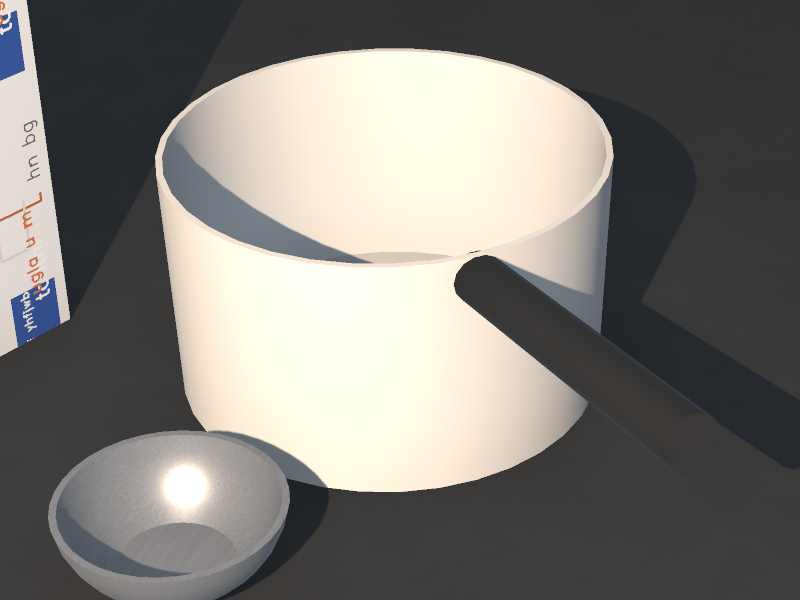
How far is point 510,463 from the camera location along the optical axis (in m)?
0.832

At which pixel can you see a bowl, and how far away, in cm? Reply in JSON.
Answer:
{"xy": [170, 515], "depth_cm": 80.2}

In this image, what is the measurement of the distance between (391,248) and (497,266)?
0.231m

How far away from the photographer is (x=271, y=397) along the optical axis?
80.9cm

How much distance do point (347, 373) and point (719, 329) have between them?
0.723 feet

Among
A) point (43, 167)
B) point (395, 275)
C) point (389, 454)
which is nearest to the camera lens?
point (395, 275)

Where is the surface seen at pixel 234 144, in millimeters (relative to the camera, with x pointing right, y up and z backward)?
(-79, 74, -911)

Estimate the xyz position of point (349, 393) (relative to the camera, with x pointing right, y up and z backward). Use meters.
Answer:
(-0.021, -0.039, -0.793)

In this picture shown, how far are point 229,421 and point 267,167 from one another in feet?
0.496

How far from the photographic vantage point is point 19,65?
0.858 meters

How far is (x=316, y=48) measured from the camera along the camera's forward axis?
46.97 inches

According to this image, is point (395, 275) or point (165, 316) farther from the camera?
point (165, 316)

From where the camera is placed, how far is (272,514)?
0.777 m

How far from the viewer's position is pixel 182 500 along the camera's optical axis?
0.804m

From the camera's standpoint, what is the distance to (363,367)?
0.785 metres

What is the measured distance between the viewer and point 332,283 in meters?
0.764

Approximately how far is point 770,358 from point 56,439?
0.332 meters

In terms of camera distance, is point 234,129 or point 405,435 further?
point 234,129
